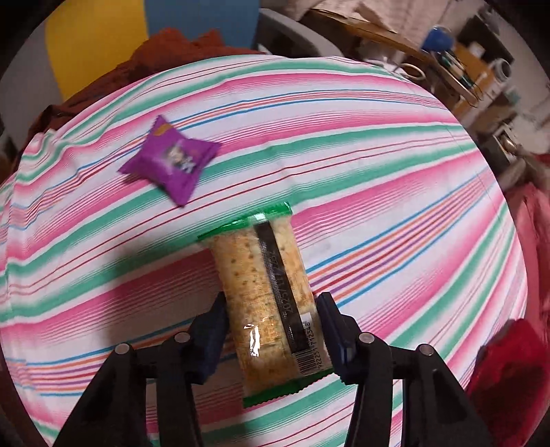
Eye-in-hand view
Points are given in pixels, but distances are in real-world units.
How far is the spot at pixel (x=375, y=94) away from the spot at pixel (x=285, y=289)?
about 28.6cm
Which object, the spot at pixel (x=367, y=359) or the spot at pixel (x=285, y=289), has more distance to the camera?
the spot at pixel (x=285, y=289)
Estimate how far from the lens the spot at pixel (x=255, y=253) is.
about 11.4cm
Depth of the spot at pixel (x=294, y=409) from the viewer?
about 10.5cm
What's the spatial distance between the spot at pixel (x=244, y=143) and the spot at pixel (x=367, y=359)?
about 17.0cm
